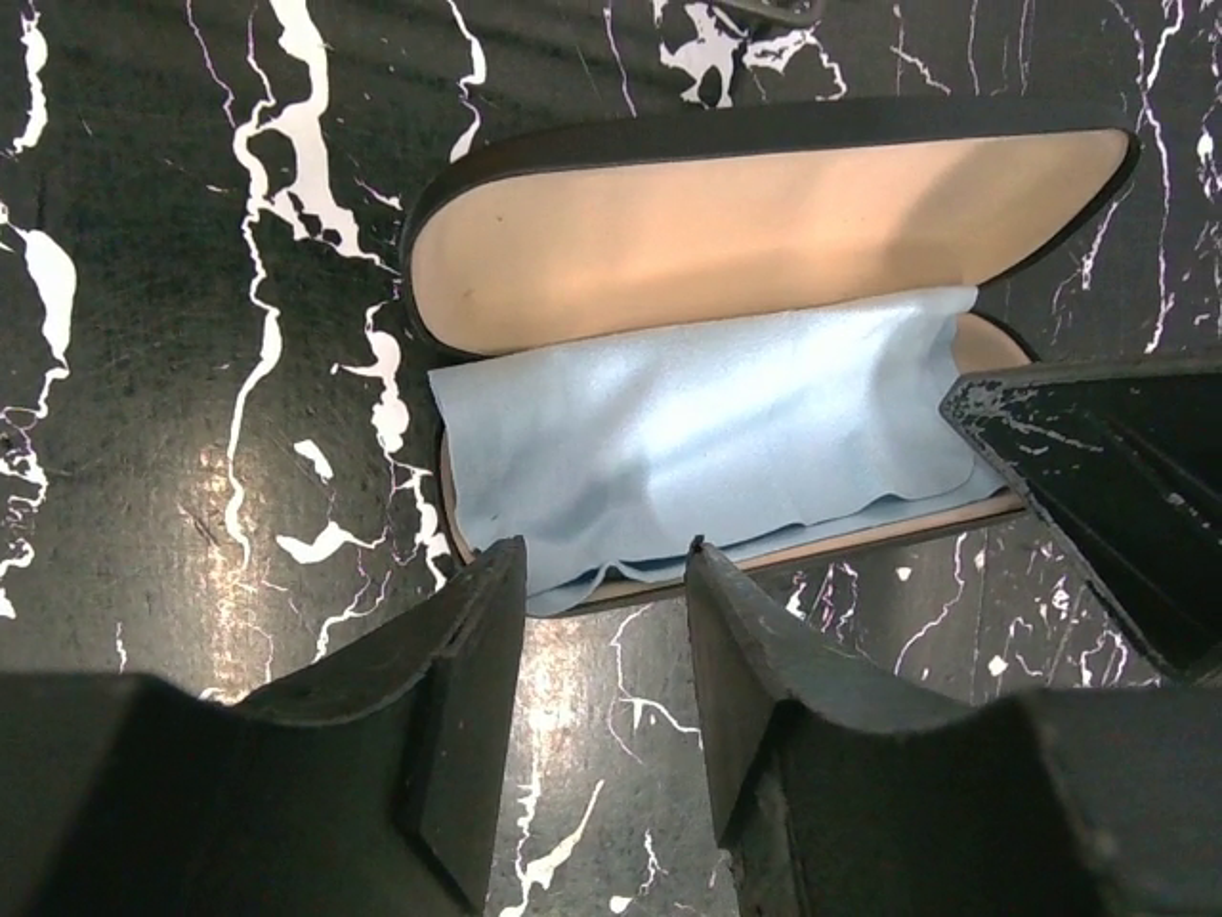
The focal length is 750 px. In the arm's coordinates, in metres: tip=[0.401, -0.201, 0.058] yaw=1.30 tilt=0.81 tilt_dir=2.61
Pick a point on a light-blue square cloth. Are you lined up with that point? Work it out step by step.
Light-blue square cloth: pixel (707, 449)
Going straight down, the gripper lands at: (593, 553)
Gap right in the image ~ 0.027 m
Gap up in the image ~ 0.021 m
Image right, in the arm's axes = (cos(yaw), sin(yaw)) = (cos(1.30), sin(1.30)) = (0.267, 0.964)
Image up, in the arm's axes = (-sin(yaw), cos(yaw)) = (-0.964, 0.267)
Move = gap right * image right + gap up * image up = 0.027 * (0.267, 0.964) + 0.021 * (-0.964, 0.267) = (-0.013, 0.032) m
New position = tip + move = (0.401, -0.201) + (-0.013, 0.032) = (0.388, -0.169) m
Length of the move = sqrt((-0.013)**2 + 0.032**2) = 0.035 m
Lined up (within 0.02 m)? 0.035 >= 0.02, so no
